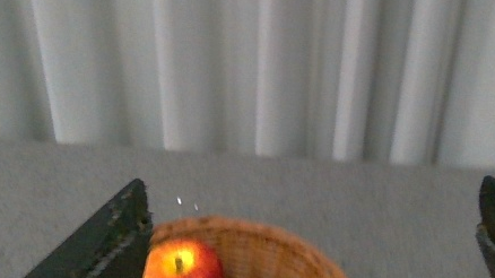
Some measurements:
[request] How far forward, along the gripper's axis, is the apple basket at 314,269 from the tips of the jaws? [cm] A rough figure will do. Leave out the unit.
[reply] 16
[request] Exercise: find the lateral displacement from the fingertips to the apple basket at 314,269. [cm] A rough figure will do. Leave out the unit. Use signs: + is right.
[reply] 3
